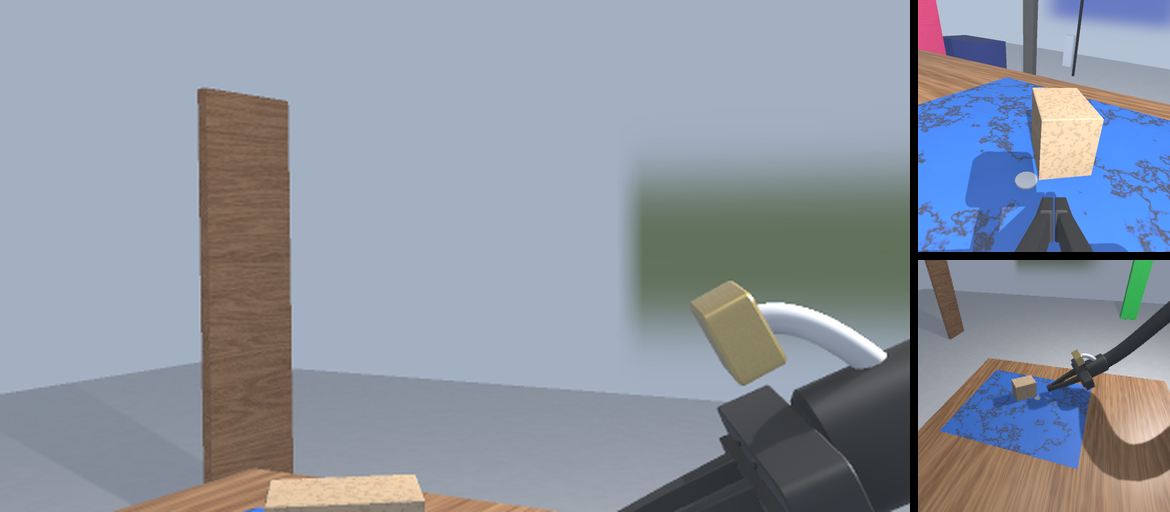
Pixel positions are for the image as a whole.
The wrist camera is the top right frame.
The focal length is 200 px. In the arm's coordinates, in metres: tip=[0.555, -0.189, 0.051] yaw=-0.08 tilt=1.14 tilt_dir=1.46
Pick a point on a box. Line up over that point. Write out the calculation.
Box: pixel (1063, 133)
Spot straight below the gripper: (1052, 226)
Error right in the image ≈ 0.005 m
Error up in the image ≈ 0.047 m
Image right, in the arm's axes = (cos(yaw), sin(yaw)) = (cos(-0.08), sin(-0.08)) = (0.997, -0.080)
Image up, in the arm's axes = (-sin(yaw), cos(yaw)) = (0.080, 0.997)
Move = error right × image right + error up × image up = 0.005 × (0.997, -0.080) + 0.047 × (0.080, 0.997) = (0.009, 0.046) m
New position = tip + move = (0.555, -0.189) + (0.009, 0.046) = (0.564, -0.143) m
Length of the move = √(0.009² + 0.046²) = 0.047 m
Lined up to begin with (within 0.02 m)? 0.047 ≥ 0.02, so no
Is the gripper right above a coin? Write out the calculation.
Coin: pixel (1026, 180)
Spot straight below the gripper: (1052, 226)
Error right in the image ≈ -0.023 m
Error up in the image ≈ 0.040 m
Image right, in the arm's axes = (cos(yaw), sin(yaw)) = (cos(-0.08), sin(-0.08)) = (0.997, -0.080)
Image up, in the arm's axes = (-sin(yaw), cos(yaw)) = (0.080, 0.997)
Move = error right × image right + error up × image up = -0.023 × (0.997, -0.080) + 0.040 × (0.080, 0.997) = (-0.020, 0.042) m
New position = tip + move = (0.555, -0.189) + (-0.020, 0.042) = (0.535, -0.147) m
Length of the move = √((-0.020)² + 0.042²) = 0.047 m
Lined up (within 0.02 m)? 0.047 ≥ 0.02, so no
